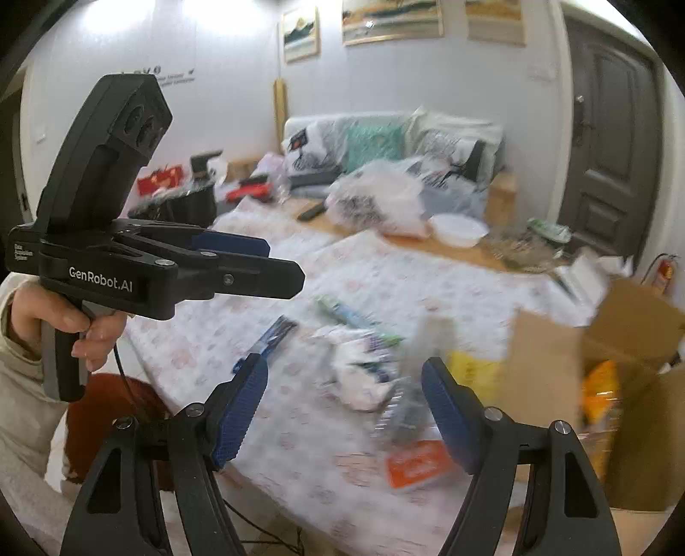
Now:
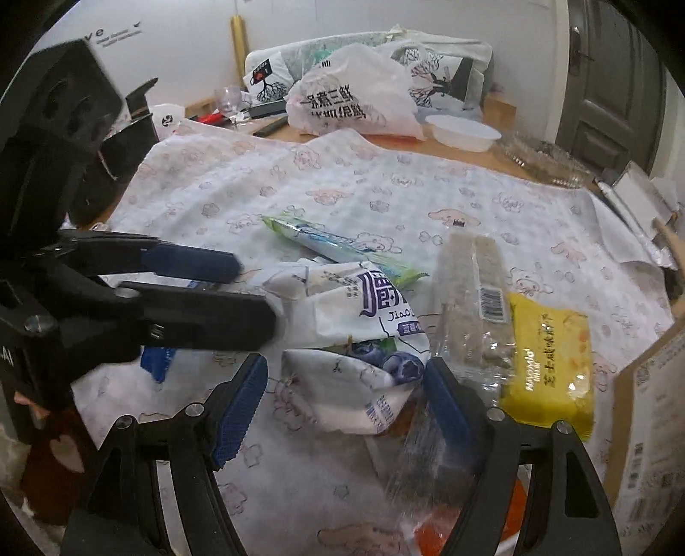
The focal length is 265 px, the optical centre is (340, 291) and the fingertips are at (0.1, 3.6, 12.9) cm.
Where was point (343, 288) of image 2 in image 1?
[355, 341]
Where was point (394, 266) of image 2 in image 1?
[388, 333]
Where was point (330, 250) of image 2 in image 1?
[353, 321]
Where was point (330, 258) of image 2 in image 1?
[353, 325]
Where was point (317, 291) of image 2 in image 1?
[341, 342]
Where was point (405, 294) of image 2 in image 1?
[392, 348]
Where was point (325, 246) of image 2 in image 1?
[350, 319]
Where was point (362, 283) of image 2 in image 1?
[366, 339]
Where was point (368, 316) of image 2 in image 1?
[366, 353]
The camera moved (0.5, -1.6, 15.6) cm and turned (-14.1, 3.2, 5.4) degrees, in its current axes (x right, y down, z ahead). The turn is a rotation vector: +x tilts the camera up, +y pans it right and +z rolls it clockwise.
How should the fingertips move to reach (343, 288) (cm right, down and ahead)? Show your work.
In image 1: (355, 341)
Lens distortion: too large to triangulate
Depth ≈ 11.0 cm
Right of the camera = (x - centre x) × depth / focal length = (343 - 340) × 11.0 / 265 = 0.1 cm
Down from the camera = (y - centre y) × depth / focal length = (288 - 291) × 11.0 / 265 = -0.1 cm
From the fingertips = (right, down, depth) - fingertips = (0.1, -0.1, 11.0) - (0.1, 3.6, 12.9) = (0.0, -3.7, -1.9) cm
If I closed now, would that point be between the fingertips? no
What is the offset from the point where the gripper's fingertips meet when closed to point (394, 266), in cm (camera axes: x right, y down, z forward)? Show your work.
In image 1: (388, 333)
Lens distortion: too large to triangulate
Depth ≈ 18.3 cm
Right of the camera = (x - centre x) × depth / focal length = (394 - 340) × 18.3 / 265 = 3.7 cm
Down from the camera = (y - centre y) × depth / focal length = (266 - 291) × 18.3 / 265 = -1.7 cm
From the fingertips = (right, down, depth) - fingertips = (3.7, -1.7, 18.3) - (0.1, 3.6, 12.9) = (3.6, -5.3, 5.4) cm
If I closed now, would that point be between the fingertips? no
